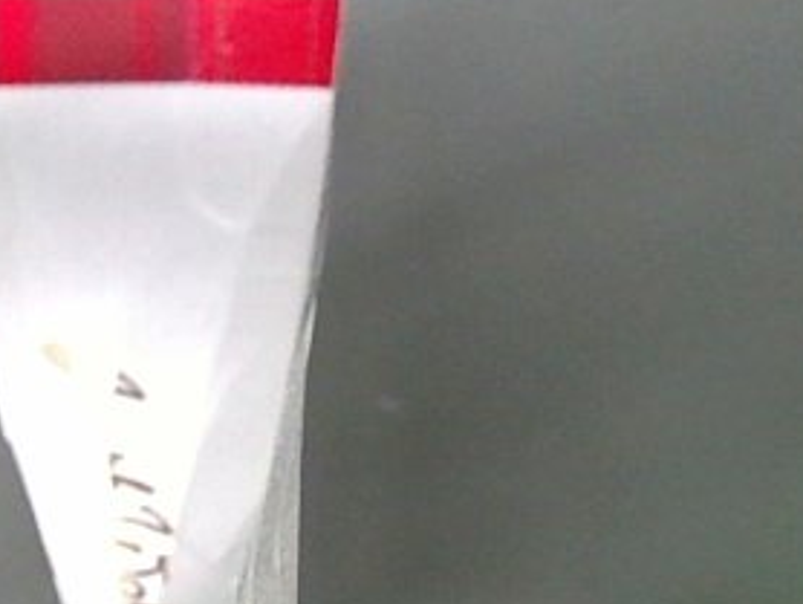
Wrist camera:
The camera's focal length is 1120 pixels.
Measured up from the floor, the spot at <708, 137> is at zero centimetres.
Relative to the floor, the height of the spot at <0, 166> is twenty-eight centimetres.
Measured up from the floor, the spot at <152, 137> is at twenty-eight centimetres.
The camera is thirty-nine centimetres above the floor.
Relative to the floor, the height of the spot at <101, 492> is twenty-nine centimetres.
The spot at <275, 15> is twenty-eight centimetres above the floor.
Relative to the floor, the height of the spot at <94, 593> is twenty-nine centimetres.
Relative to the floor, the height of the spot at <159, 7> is twenty-eight centimetres.
